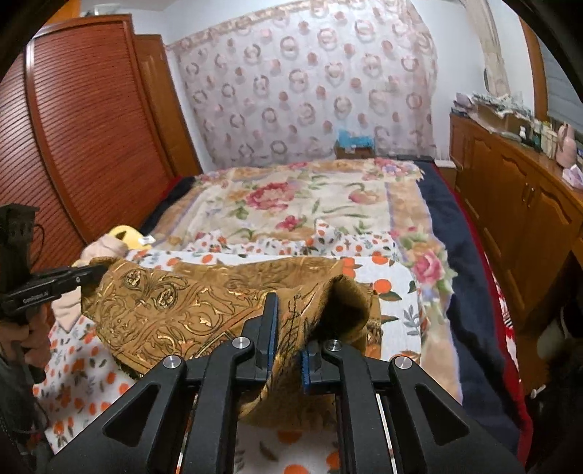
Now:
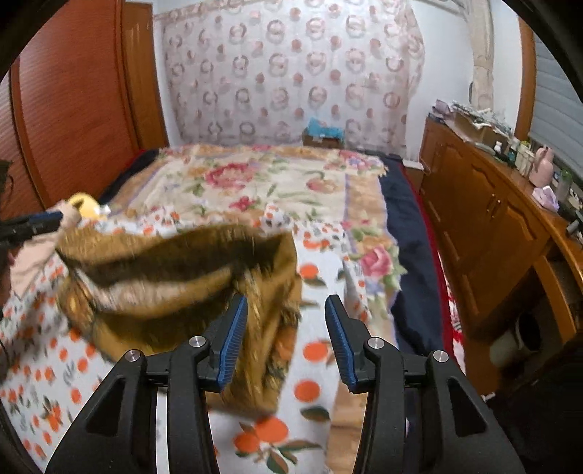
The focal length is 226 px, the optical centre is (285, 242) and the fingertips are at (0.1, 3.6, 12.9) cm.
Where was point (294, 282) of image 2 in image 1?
[371, 300]
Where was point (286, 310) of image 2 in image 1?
[370, 328]
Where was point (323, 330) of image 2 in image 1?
[406, 343]
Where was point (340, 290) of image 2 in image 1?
[414, 301]
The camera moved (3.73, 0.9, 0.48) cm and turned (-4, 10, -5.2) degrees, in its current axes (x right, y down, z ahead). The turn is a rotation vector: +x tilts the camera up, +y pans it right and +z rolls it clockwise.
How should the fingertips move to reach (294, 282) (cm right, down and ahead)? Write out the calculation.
In image 1: (371, 300)
Lens distortion: too large to triangulate
Depth by eye: about 22.5 cm
Right of the camera = (x - centre x) * depth / focal length = (294 - 285) * 22.5 / 226 = 0.9 cm
Down from the camera = (y - centre y) * depth / focal length = (282 - 242) * 22.5 / 226 = 4.0 cm
Offset = (right, down, depth) - fingertips = (0.9, 4.0, 22.5) - (0.1, 3.6, 12.9) = (0.8, 0.4, 9.6) cm
Would closing now pinch that exact spot? no
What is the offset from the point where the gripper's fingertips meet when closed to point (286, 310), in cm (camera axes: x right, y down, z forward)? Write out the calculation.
In image 1: (370, 328)
Lens distortion: too large to triangulate
Depth by eye: about 20.4 cm
Right of the camera: about 0.2 cm
Down from the camera: about 6.4 cm
Offset = (right, down, depth) - fingertips = (0.2, 6.4, 20.4) - (0.1, 3.6, 12.9) = (0.1, 2.8, 7.5) cm
Would closing now pinch that exact spot? no
